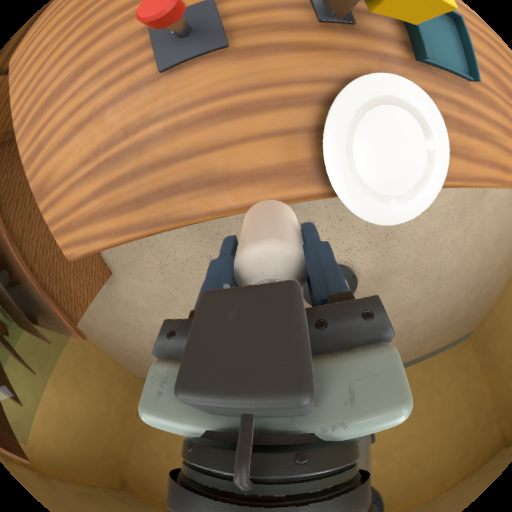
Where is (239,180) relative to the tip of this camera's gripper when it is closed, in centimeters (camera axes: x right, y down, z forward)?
(-3.7, -10.7, 13.2)

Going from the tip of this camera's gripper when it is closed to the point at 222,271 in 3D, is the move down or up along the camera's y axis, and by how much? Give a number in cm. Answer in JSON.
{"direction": "down", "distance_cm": 1.9}

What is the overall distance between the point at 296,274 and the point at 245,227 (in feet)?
0.182

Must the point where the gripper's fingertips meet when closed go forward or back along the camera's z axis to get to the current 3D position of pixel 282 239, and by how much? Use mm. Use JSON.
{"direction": "back", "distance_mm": 43}

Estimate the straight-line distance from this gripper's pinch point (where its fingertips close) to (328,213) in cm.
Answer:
116.7

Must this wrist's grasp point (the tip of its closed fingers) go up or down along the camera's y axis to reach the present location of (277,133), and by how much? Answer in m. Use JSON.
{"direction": "up", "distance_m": 0.165}

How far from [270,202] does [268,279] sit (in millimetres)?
82

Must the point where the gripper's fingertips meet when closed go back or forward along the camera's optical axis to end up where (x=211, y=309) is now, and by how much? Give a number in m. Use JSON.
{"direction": "back", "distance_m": 0.105}

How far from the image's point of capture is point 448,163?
0.681 feet

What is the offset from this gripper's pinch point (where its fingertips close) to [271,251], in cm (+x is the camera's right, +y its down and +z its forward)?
(-0.3, 0.8, -4.8)

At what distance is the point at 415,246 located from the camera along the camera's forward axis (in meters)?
1.291

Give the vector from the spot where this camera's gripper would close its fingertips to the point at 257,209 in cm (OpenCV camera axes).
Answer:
(-1.1, -2.7, -0.1)

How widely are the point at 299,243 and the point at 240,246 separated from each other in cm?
3.8

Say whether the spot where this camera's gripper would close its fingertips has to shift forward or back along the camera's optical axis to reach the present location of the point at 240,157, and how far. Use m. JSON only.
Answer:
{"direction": "forward", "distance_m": 0.111}

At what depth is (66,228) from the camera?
347 mm

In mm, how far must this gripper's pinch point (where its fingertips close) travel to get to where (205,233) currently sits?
1234

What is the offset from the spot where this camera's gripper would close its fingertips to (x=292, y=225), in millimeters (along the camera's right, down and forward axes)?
(14, -12, -20)

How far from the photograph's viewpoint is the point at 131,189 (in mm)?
297

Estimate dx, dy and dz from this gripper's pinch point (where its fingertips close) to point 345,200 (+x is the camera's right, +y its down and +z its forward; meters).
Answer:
(0.127, -0.076, 0.121)

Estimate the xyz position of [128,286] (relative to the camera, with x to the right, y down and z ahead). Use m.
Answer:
(-1.304, 0.312, 1.719)
